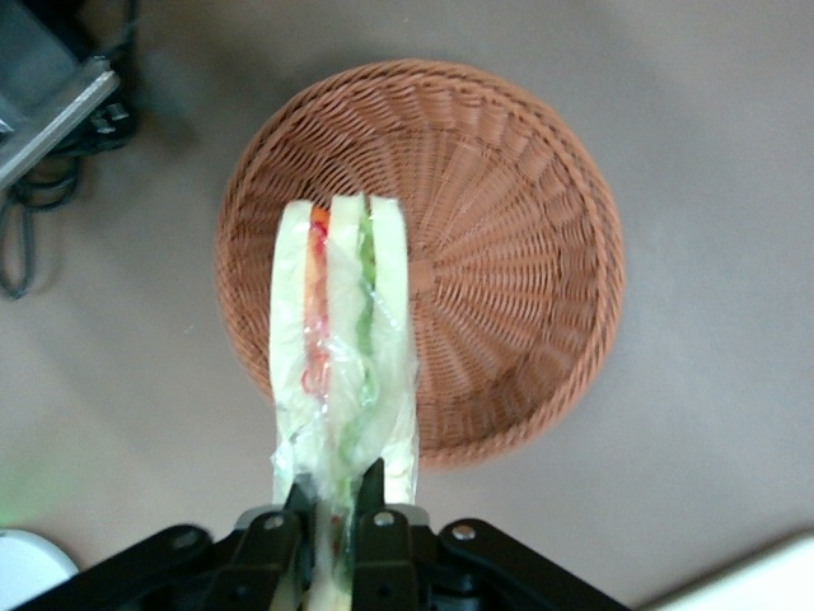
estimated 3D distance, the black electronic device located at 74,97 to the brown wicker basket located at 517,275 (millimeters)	332
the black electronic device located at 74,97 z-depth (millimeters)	333
